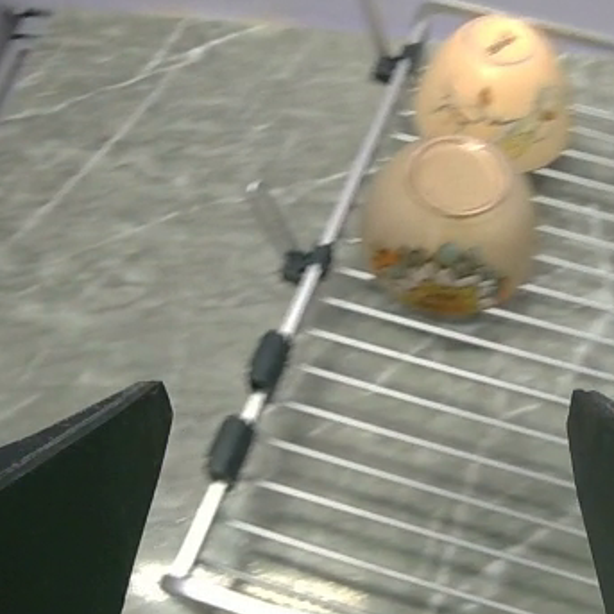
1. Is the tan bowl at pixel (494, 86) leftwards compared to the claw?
No.
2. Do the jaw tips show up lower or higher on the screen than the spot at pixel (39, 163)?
Lower.
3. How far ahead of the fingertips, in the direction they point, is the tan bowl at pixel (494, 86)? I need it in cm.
Approximately 31.2 centimetres.
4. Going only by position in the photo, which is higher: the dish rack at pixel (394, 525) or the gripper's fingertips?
The gripper's fingertips.
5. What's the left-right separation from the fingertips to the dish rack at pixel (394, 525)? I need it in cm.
0.5 centimetres to the right.
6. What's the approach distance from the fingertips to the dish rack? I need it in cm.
Approximately 8.3 centimetres.
